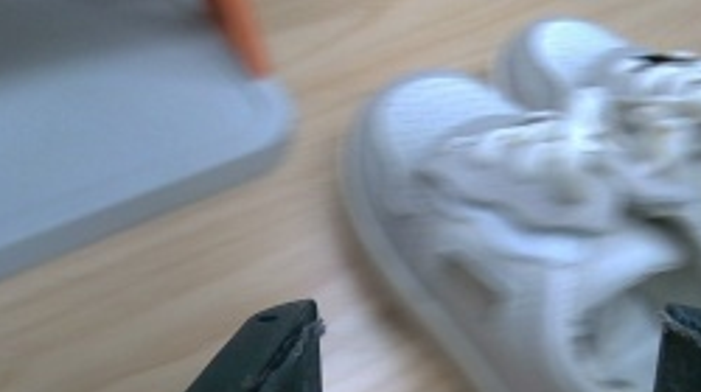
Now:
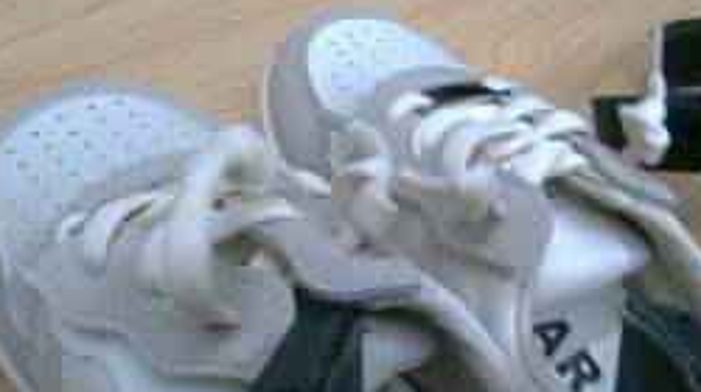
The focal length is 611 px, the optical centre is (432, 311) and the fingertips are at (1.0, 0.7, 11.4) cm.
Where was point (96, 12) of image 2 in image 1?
[352, 35]
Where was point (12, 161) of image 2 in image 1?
[392, 111]
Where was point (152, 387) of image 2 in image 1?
[524, 235]
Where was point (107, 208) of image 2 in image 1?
[483, 134]
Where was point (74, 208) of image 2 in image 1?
[449, 136]
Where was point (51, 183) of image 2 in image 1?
[425, 124]
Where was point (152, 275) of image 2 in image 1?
[527, 171]
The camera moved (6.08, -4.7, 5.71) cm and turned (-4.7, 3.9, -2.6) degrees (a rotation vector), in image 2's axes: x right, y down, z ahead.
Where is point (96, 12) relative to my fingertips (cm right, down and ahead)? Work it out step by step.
In image 1: (352, 35)
Lens distortion: small
Without the rotation = (352, 35) rotated by (4.7, -3.9, 2.6) degrees = (319, -36)
Parallax in x = 319 - 96 = 223 px
Pixels from centre = 319 - 432 = -113 px
Depth = (focal length * move right - pixels from centre * move ahead) / parallax = (611 * 6.08 - (-113) * 5.71) / 223 = (3714.88 - (-645.23)) / 223 = 4360.11 / 223 = 19.6 cm
Right of the camera: about -10.9 cm
Down from the camera: about -9.7 cm
Offset = (right, down, depth) - fingertips = (-10.9, -9.7, 19.6) - (1.0, 0.7, 11.4) = (-11.9, -10.4, 8.2) cm
Between the fingers? no
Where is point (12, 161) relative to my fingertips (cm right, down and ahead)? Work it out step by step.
In image 1: (392, 111)
Lens distortion: small
Without the rotation = (392, 111) rotated by (4.7, -3.9, 2.6) degrees = (359, 50)
Parallax in x = 359 - 12 = 347 px
Pixels from centre = 359 - 432 = -73 px
Depth = (focal length * move right - pixels from centre * move ahead) / parallax = (611 * 6.08 - (-73) * 5.71) / 347 = (3714.88 - (-416.83)) / 347 = 4131.71 / 347 = 11.9 cm
Right of the camera = (x - centre x) * depth / focal length = (12 - 432) * 11.9 / 611 = -8.2 cm
Down from the camera = (y - centre y) * depth / focal length = (161 - 311) * 11.9 / 611 = -2.9 cm
Offset = (right, down, depth) - fingertips = (-8.2, -2.9, 11.9) - (1.0, 0.7, 11.4) = (-9.2, -3.6, 0.5) cm
Between the fingers? no
